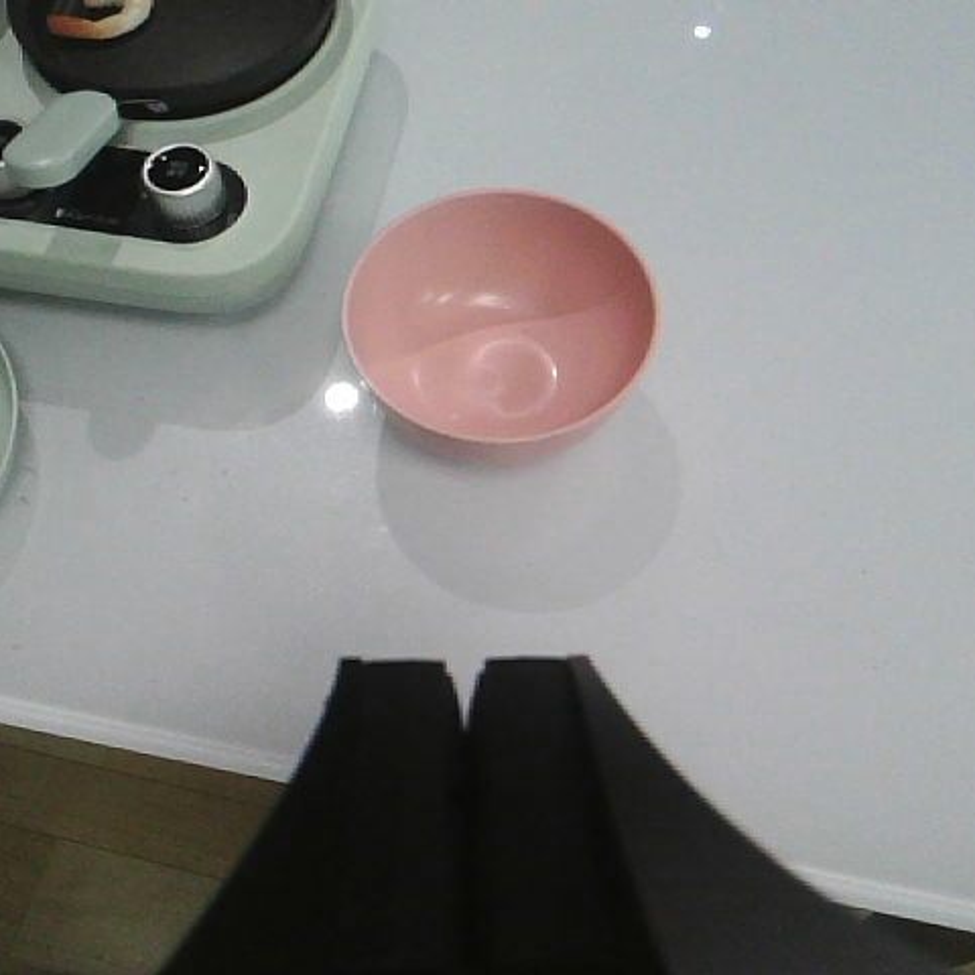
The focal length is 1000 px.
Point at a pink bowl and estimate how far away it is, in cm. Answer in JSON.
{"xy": [500, 309], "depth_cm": 47.6}
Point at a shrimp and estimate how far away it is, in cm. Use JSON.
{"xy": [108, 31], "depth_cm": 50.9}
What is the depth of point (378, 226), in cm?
52.2
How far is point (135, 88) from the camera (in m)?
0.47
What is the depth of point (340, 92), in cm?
48.4
